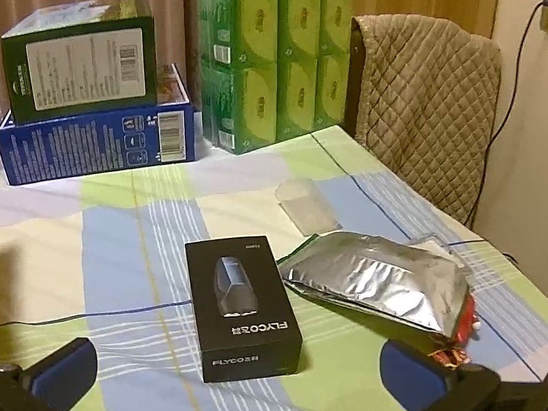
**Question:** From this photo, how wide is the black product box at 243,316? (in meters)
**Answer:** 0.077 m

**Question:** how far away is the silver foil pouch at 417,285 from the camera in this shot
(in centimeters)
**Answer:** 34.9 cm

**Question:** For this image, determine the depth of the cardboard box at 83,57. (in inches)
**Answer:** 19.2 in

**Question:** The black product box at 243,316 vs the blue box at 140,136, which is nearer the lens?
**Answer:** The black product box

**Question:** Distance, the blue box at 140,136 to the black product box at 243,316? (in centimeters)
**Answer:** 34.2 cm

